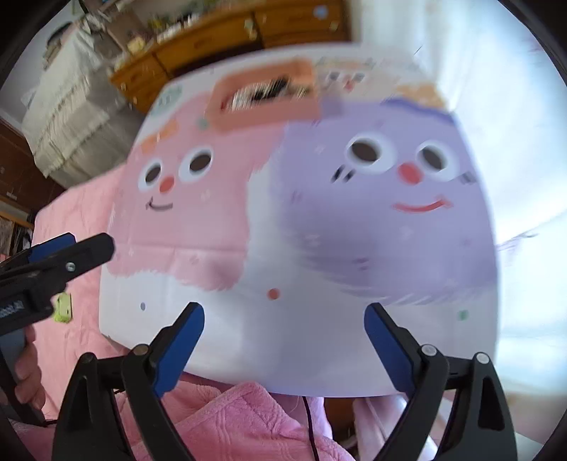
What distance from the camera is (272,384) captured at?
0.211 metres

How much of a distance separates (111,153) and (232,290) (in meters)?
1.627

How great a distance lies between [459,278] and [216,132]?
1.341 ft

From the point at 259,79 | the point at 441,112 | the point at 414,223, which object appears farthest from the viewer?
the point at 259,79

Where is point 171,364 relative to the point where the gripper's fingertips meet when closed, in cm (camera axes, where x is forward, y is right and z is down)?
(-5.9, -4.7, 1.2)

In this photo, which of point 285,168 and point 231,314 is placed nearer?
point 231,314

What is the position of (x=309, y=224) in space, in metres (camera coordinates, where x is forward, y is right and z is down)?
(0.244, 0.028, -0.022)

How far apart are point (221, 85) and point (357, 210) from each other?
324 millimetres

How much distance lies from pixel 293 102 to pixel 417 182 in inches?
7.58

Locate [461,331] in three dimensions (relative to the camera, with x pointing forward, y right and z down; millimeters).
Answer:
(175, 207, 101)

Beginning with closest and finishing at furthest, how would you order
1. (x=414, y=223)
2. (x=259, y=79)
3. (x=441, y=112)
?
1. (x=414, y=223)
2. (x=441, y=112)
3. (x=259, y=79)

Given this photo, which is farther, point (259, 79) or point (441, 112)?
point (259, 79)

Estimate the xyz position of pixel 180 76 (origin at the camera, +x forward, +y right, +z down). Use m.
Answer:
(0.761, -0.529, -0.858)

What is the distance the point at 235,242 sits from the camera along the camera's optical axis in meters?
0.259

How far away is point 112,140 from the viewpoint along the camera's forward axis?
966 mm

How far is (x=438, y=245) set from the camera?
205mm

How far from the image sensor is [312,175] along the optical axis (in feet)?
0.848

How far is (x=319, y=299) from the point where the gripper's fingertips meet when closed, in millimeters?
103

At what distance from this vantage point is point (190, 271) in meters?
0.265

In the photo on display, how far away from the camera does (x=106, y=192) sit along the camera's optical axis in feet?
1.810

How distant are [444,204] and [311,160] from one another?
7.14 inches

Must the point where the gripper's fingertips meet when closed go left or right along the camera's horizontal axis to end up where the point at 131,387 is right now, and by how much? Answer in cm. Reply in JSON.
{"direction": "left", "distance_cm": 5.1}

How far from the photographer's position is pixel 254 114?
10.66 inches

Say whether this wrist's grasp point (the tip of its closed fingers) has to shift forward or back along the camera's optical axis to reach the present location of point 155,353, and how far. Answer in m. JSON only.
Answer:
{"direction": "back", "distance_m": 0.064}

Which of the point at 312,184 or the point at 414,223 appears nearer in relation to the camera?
the point at 414,223

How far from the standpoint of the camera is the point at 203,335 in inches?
9.50

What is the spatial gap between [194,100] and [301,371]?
20.67 inches
